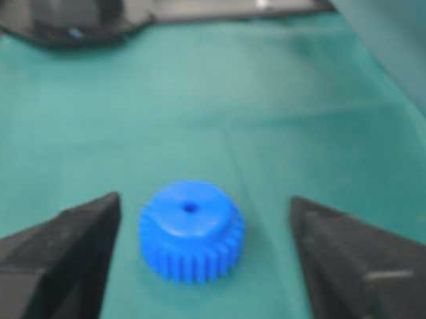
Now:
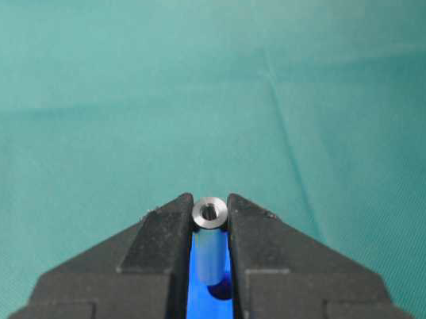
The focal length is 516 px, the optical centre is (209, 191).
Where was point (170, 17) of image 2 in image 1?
[162, 96]
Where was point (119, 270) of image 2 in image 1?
on the gripper
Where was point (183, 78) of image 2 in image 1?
[170, 127]
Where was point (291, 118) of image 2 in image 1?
[237, 148]
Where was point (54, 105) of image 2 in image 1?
[87, 141]
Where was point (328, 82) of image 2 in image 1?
[261, 130]
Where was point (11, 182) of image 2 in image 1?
[61, 180]
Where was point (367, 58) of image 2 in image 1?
[287, 118]
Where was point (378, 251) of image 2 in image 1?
[287, 213]
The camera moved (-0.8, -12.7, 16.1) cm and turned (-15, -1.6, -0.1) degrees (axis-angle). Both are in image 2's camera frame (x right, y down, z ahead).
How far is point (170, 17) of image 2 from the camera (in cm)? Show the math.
Match in image 1: (162, 96)
Lens distortion: small
Corrected for the turn = (162, 96) rotated by (15, 1.6, 0.1) degrees = (173, -54)
Shift in y = -54 - 17 = -71 px
Pixels from centre = -54 - 191 = -245 px
Depth = (focal length × move down - pixels from centre × move ahead) / shift = (516 × (-12.7) - (-245) × 16.1) / (-71) = (-6553.2 - (-3944.5)) / (-71) = -2608.7 / (-71) = 36.7 cm
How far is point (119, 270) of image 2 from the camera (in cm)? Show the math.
Match in image 1: it moves with the camera, so can't triangulate
Estimated depth ≈ 9.7 cm
